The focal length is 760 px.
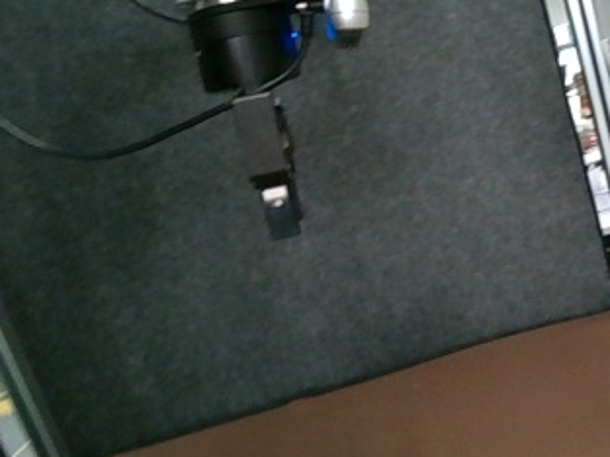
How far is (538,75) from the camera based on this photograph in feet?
4.442

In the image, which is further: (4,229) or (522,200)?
(4,229)

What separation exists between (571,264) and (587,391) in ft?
1.188

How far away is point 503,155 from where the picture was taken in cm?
138.3

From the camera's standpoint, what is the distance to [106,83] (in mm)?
1447

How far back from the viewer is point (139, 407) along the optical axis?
5.036ft

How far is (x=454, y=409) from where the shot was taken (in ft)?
3.909

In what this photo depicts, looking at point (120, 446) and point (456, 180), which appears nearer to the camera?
point (456, 180)

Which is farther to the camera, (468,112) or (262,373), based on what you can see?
(262,373)

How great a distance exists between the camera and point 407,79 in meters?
1.386

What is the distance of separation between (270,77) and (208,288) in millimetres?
1000

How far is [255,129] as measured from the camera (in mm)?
509

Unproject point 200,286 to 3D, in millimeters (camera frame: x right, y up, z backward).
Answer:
(-192, -111, -1486)

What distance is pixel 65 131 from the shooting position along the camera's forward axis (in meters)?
1.470

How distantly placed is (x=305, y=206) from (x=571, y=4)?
1.958ft

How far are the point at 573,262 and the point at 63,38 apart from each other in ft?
3.332

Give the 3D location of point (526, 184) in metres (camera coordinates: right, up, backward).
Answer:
(0.417, 0.084, -1.385)

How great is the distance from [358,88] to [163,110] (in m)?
0.356

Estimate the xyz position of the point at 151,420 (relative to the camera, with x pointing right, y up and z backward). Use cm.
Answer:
(-29.4, -37.8, -153.5)

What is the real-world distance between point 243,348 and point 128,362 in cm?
22.5

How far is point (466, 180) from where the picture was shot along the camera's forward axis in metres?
1.398
